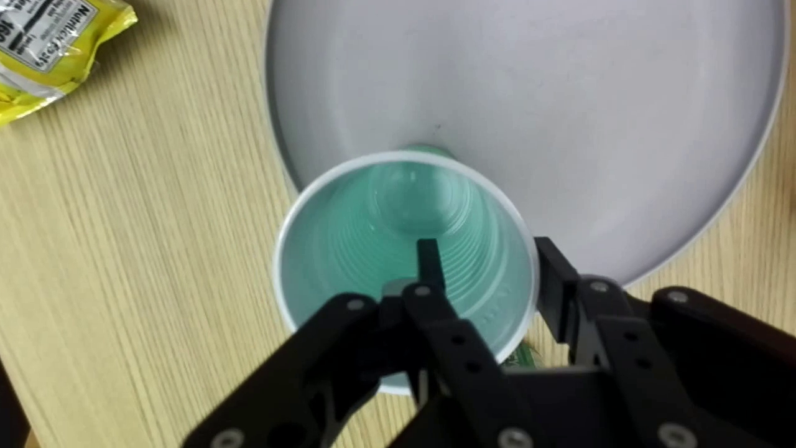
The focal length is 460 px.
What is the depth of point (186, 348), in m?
0.31
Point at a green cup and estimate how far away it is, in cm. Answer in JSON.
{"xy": [393, 198], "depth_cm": 25.5}
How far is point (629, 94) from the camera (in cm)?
24.8
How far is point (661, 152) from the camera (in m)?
0.26
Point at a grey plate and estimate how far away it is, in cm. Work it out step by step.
Position in the image: (601, 100)
Edge pixels: (277, 142), (762, 142)
Size in pixels = 762 - 277 = 485 px
Physical size: about 26.7 cm
Depth = focal length * physical size / size in pixels = 460 * 26.7 / 485 = 25.3 cm
